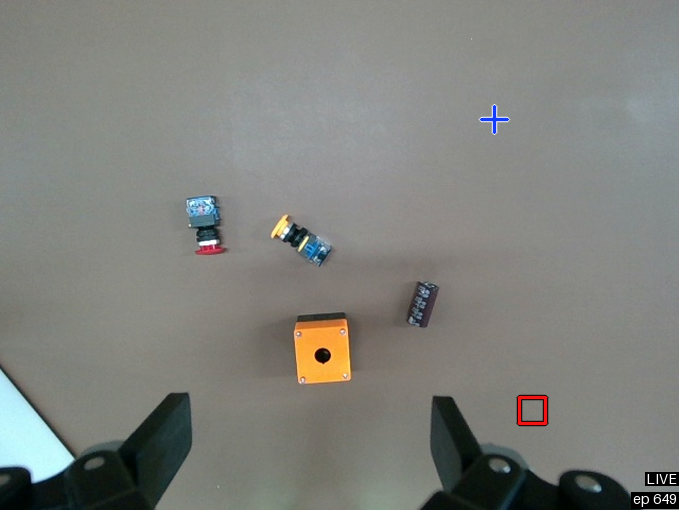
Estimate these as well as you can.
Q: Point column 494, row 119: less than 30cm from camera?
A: No.
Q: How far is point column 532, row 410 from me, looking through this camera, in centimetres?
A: Approx. 64.8cm.
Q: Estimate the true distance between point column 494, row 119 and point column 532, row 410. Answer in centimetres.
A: Approx. 45.2cm.
